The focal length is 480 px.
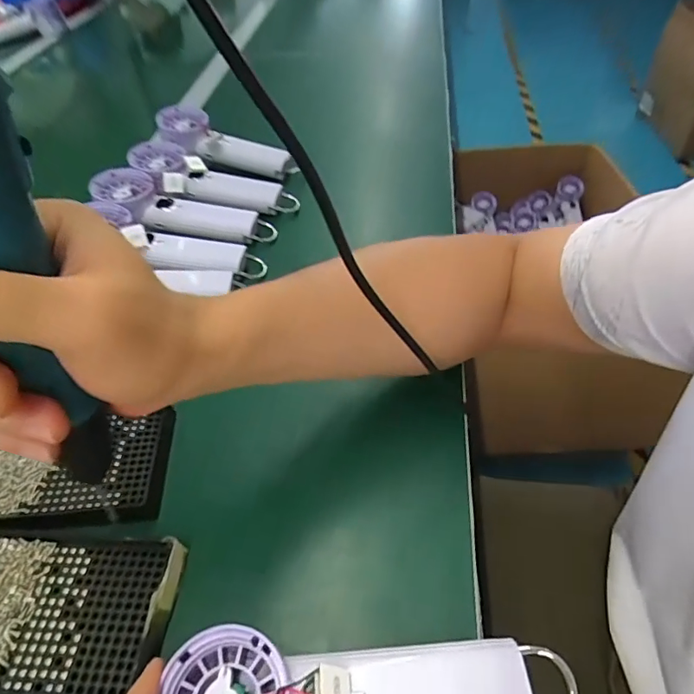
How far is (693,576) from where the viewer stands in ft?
1.013

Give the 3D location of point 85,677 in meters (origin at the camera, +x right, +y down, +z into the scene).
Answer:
(-0.144, 0.181, 0.266)

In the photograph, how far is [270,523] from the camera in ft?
1.205

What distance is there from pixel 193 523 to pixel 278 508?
0.204 feet

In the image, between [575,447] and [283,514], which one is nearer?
[283,514]

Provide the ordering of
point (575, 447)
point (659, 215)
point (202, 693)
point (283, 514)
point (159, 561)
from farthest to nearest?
point (575, 447), point (283, 514), point (159, 561), point (659, 215), point (202, 693)

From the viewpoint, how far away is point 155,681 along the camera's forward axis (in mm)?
224

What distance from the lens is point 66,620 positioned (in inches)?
11.20

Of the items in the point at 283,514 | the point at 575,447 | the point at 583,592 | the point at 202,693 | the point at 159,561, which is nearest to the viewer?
the point at 202,693

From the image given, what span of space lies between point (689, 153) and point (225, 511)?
2.588m

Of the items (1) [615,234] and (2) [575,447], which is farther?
(2) [575,447]

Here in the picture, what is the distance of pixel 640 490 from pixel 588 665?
0.828ft

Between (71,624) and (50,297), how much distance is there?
22.9 centimetres

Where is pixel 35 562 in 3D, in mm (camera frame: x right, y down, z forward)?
(-196, 136, 304)

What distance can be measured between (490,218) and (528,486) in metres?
0.964

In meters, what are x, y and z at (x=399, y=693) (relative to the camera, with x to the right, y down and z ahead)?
(0.025, 0.166, 0.231)

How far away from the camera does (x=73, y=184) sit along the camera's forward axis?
1784 millimetres

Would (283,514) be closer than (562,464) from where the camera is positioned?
Yes

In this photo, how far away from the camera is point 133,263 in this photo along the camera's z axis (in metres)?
0.193

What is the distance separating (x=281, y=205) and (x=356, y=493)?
0.357 metres

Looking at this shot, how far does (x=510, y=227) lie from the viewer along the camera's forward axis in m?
1.381

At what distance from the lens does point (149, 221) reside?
52.9 centimetres

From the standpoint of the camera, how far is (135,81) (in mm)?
1440
